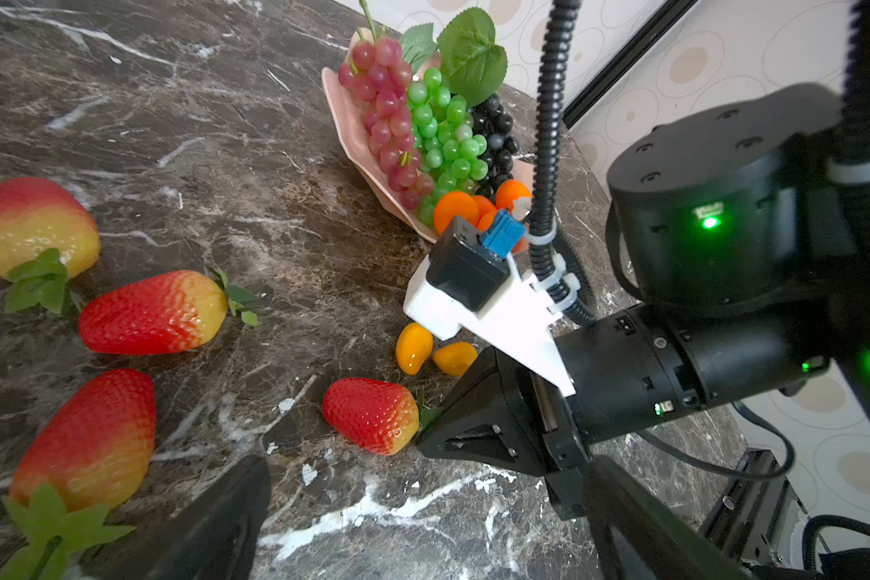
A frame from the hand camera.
Question: Please report the left/right offset of the red strawberry located at [369, 409] from the gripper. [centimetres] Roughly is fine.
Answer: 3 to the left

Question: Forward distance along the gripper's pointing direction, fingertips to the red strawberry located at [369, 409] in centimetres? Roughly is fine. Digits only.
Answer: 8

Question: If the gripper moves 15 centimetres in the direction it points, is it still short of the orange fruit located at [456, 204], or not? Return a boolean.
Answer: true

